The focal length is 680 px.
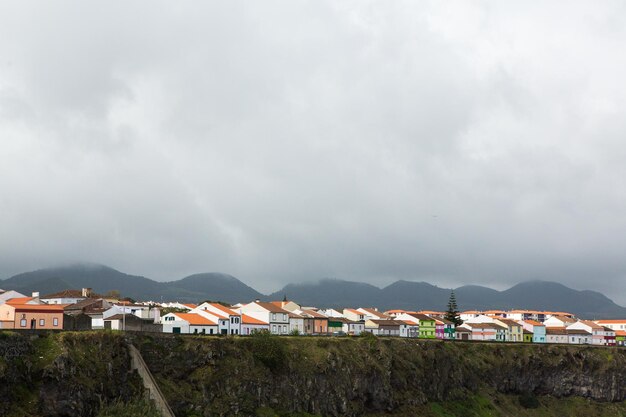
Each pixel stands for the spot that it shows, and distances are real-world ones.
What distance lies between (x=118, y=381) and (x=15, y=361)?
33.9 ft

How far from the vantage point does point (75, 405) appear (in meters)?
64.3

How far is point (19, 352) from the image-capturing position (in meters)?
64.8

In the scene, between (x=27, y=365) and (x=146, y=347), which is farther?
(x=146, y=347)

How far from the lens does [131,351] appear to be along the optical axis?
73.5 m

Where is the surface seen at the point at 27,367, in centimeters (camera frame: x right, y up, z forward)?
(-2707, -1508, 6438)

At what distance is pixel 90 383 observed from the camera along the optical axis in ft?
218

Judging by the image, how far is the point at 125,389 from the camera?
6925 cm

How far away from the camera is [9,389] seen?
61594 mm

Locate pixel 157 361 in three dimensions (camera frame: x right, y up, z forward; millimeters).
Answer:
(-17379, -17100, 75875)

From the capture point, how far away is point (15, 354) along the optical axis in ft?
211

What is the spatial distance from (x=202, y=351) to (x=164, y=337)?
4711 millimetres

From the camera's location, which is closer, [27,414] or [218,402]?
[27,414]

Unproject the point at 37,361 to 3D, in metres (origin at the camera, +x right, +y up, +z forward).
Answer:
(-26.53, -14.73, 65.38)

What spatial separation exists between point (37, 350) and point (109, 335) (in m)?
7.73

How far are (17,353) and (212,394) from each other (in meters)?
21.7

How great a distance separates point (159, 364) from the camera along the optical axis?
7581 cm

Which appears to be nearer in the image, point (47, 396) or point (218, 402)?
point (47, 396)

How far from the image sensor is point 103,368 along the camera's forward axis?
225 ft

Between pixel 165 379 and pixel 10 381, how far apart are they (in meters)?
17.4

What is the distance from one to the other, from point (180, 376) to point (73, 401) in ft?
47.7
